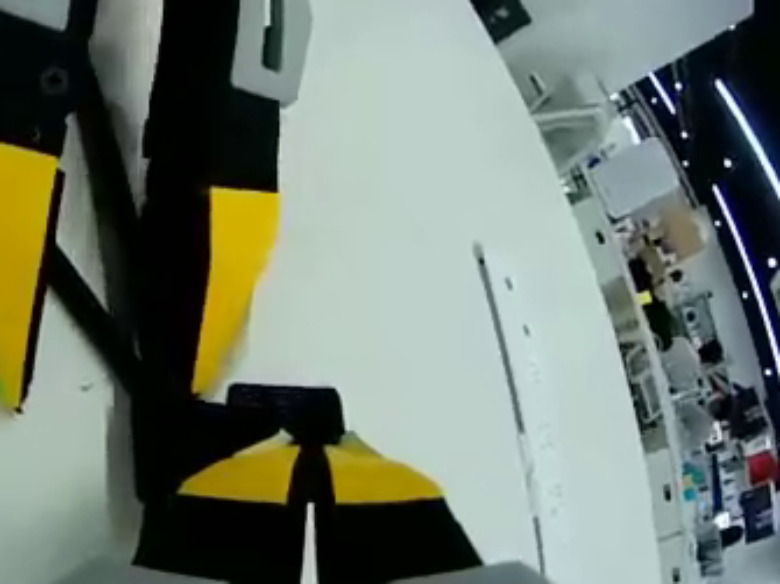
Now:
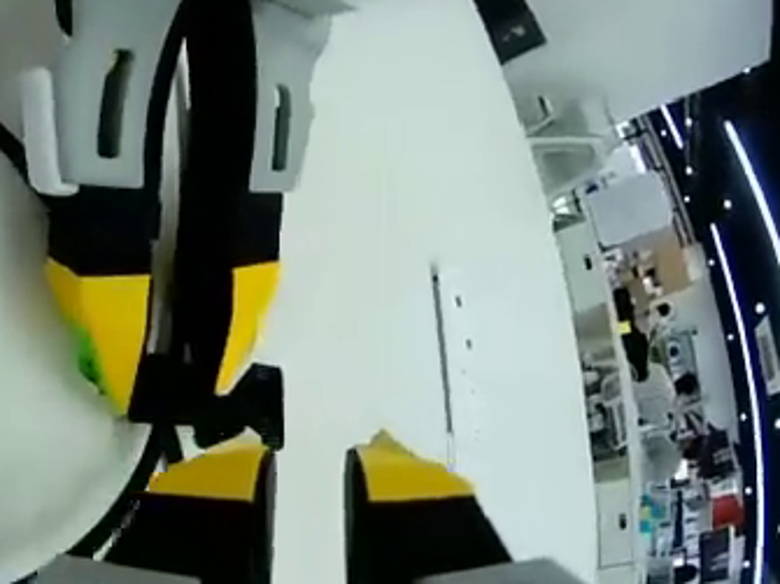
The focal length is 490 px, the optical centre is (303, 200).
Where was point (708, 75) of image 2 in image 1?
[695, 36]
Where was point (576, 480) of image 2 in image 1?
[630, 459]
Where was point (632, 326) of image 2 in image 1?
[651, 296]
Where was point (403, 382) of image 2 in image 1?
[467, 388]
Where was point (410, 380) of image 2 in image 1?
[474, 384]
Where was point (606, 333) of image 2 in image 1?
[628, 306]
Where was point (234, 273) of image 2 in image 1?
moved
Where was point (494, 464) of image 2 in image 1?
[568, 451]
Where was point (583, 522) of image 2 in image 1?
[640, 500]
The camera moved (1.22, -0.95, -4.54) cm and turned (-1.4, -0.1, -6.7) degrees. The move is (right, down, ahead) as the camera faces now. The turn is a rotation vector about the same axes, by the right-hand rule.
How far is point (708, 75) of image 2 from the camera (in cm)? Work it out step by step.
In image 1: (695, 36)
Lens distortion: too large to triangulate
Depth ≈ 214.5 cm
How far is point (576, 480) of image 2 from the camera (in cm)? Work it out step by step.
In image 1: (630, 459)
Lens distortion: too large to triangulate
Depth ≈ 54.4 cm
